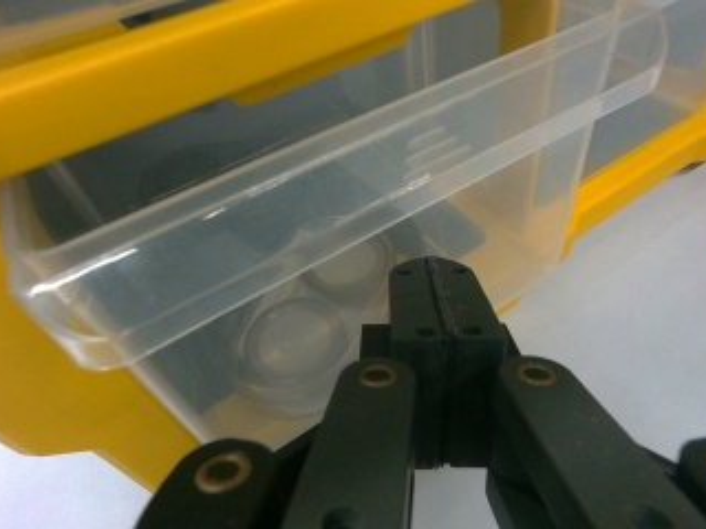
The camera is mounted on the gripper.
camera range to the point at (x=468, y=477):
127mm.
depth at the point at (x=301, y=42):
80mm.
measured depth of the point at (x=170, y=109):
75mm.
less depth (the point at (x=137, y=437) vs the point at (x=65, y=355)):
The point at (x=65, y=355).
range the point at (x=170, y=109) to the point at (x=65, y=355):
46mm.
